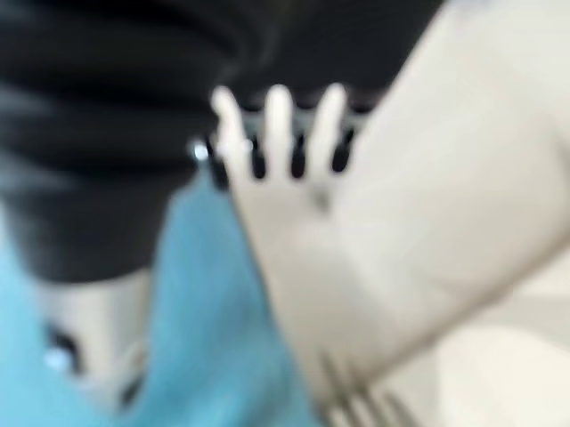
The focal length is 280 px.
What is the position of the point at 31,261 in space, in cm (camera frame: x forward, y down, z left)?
(7.9, 1.0, 6.8)

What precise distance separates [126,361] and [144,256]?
0.045m

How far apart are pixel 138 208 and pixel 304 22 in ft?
0.189

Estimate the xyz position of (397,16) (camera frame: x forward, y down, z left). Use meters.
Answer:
(0.068, -0.051, -0.030)

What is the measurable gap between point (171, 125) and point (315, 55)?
0.132ft

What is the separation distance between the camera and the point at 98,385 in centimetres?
10.6

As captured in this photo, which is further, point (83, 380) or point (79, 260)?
point (83, 380)

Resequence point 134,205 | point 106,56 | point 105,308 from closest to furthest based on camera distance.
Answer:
1. point 106,56
2. point 134,205
3. point 105,308

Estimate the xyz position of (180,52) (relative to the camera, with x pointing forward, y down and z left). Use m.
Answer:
(0.051, -0.031, 0.016)

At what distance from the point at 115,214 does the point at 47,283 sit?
0.041 m

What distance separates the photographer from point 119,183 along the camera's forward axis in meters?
0.064

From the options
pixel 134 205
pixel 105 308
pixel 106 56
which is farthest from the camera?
pixel 105 308

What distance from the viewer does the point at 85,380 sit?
104mm

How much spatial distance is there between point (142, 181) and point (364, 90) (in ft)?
0.224

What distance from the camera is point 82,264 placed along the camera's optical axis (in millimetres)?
79

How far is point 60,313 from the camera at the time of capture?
9.0 cm

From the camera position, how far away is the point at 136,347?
0.108m

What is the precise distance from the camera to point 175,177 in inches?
2.73

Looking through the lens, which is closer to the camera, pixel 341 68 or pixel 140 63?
pixel 140 63

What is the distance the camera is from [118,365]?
4.14 inches

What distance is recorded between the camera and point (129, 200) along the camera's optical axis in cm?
6.7
